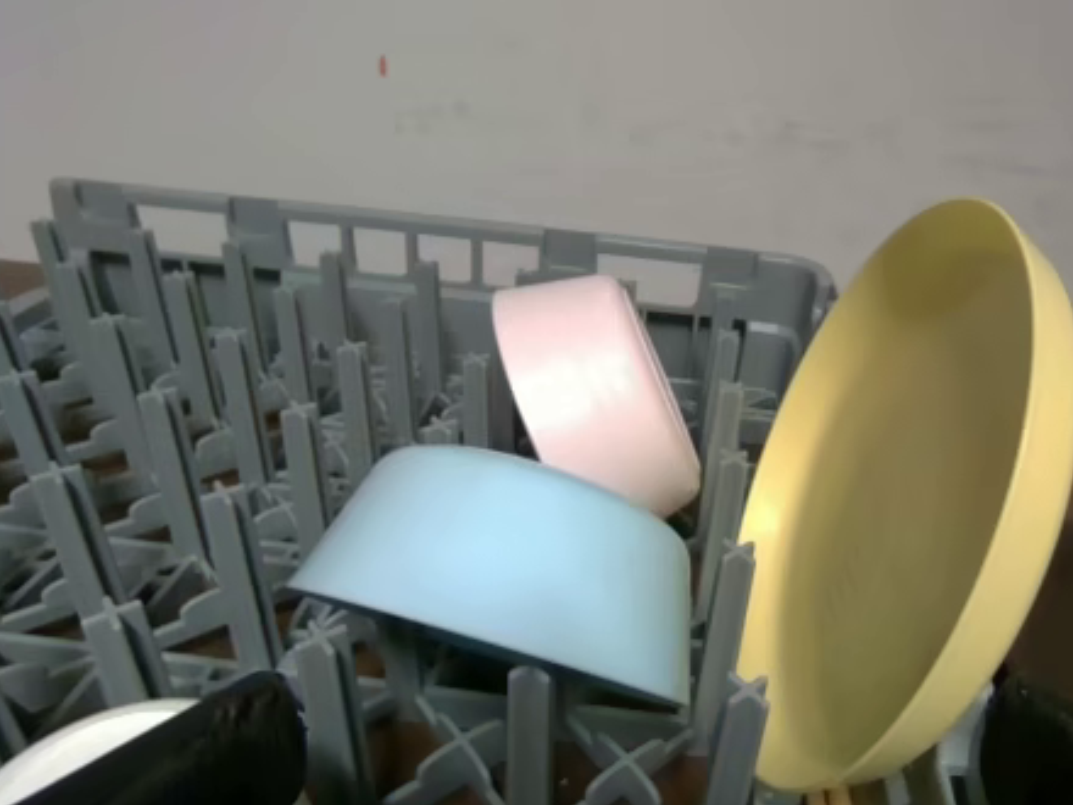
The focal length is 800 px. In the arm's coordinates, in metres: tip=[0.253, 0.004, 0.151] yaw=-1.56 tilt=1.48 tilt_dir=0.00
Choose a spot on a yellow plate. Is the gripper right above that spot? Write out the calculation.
Yellow plate: pixel (908, 498)
Spot straight below the gripper: below the picture
Error right in the picture ~ 0.096 m
Error up in the picture ~ 0.145 m
Picture right, in the arm's axes = (cos(yaw), sin(yaw)) = (cos(-1.56), sin(-1.56)) = (0.011, -1.000)
Picture up, in the arm's axes = (-sin(yaw), cos(yaw)) = (1.000, 0.011)
Move = error right * picture right + error up * picture up = 0.096 * (0.011, -1.000) + 0.145 * (1.000, 0.011) = (0.146, -0.094) m
Target = tip + move = (0.253, 0.004) + (0.146, -0.094) = (0.399, -0.090) m
Length of the move = sqrt(0.146**2 + (-0.094)**2) = 0.174 m
Lined up (within 0.02 m)? 0.174 >= 0.02, so no
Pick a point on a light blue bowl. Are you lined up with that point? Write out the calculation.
Light blue bowl: pixel (486, 547)
Spot straight below the gripper: below the picture
Error right in the picture ~ -0.030 m
Error up in the picture ~ 0.084 m
Picture right, in the arm's axes = (cos(yaw), sin(yaw)) = (cos(-1.56), sin(-1.56)) = (0.011, -1.000)
Picture up, in the arm's axes = (-sin(yaw), cos(yaw)) = (1.000, 0.011)
Move = error right * picture right + error up * picture up = -0.030 * (0.011, -1.000) + 0.084 * (1.000, 0.011) = (0.084, 0.031) m
Target = tip + move = (0.253, 0.004) + (0.084, 0.031) = (0.337, 0.035) m
Length of the move = sqrt(0.084**2 + 0.031**2) = 0.090 m
Lined up (within 0.02 m)? 0.090 >= 0.02, so no
